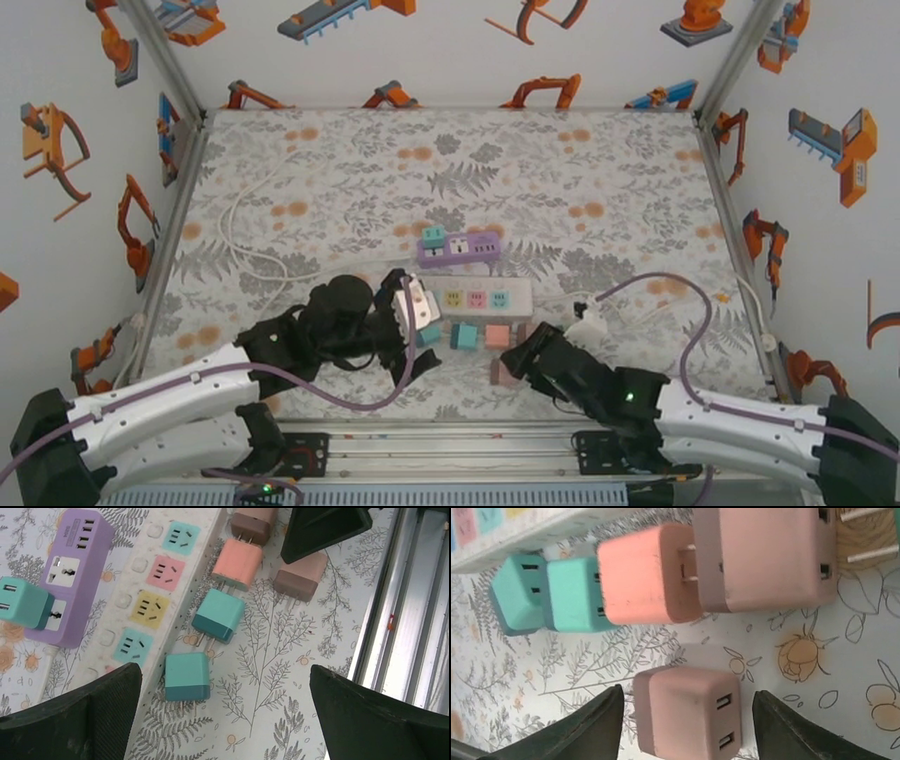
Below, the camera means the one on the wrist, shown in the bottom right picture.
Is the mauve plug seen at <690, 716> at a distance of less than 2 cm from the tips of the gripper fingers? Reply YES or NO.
YES

